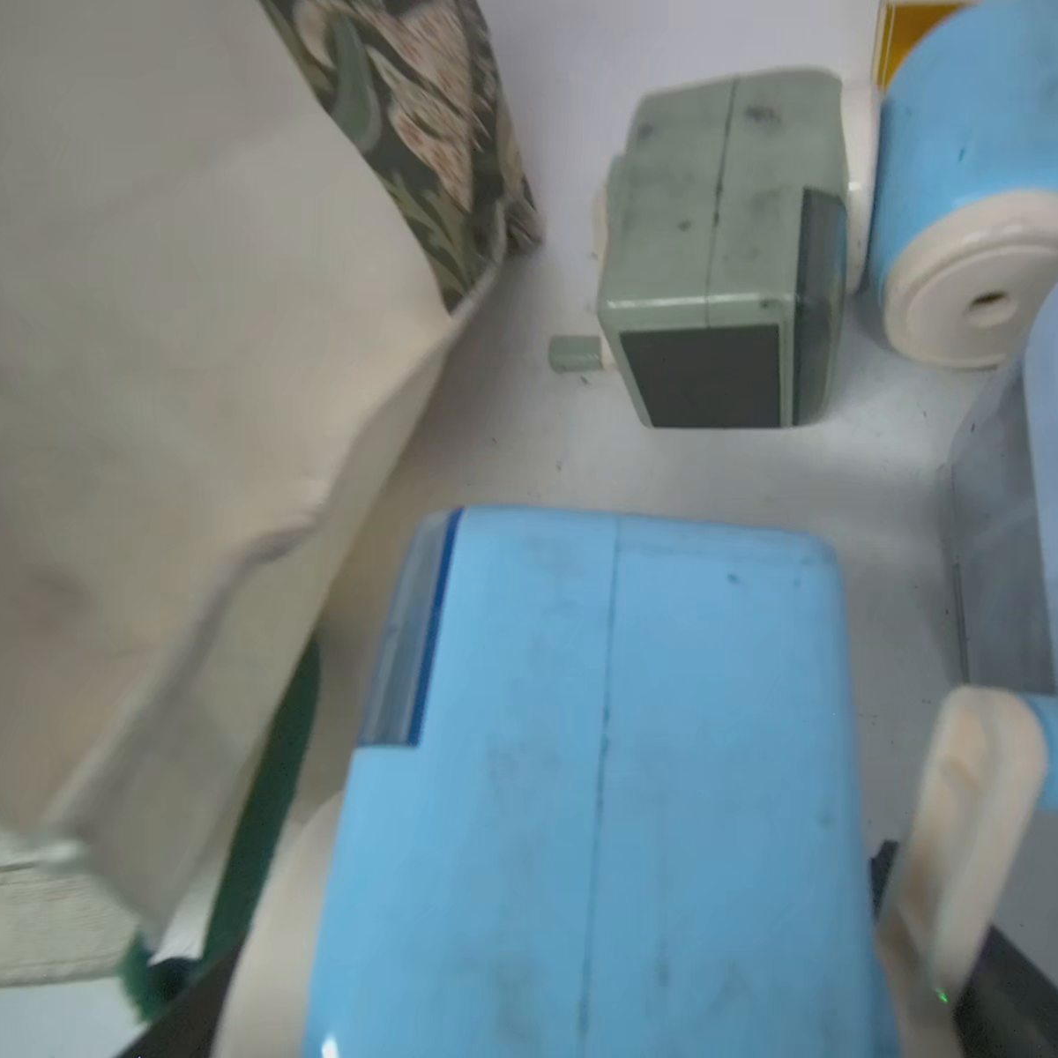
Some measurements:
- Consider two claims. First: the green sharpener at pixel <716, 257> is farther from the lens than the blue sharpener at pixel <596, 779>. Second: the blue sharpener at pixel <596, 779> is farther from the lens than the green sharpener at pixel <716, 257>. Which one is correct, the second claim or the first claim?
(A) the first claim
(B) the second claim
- A
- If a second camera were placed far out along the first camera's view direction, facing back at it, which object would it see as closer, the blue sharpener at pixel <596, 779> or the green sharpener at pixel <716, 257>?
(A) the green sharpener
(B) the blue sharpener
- A
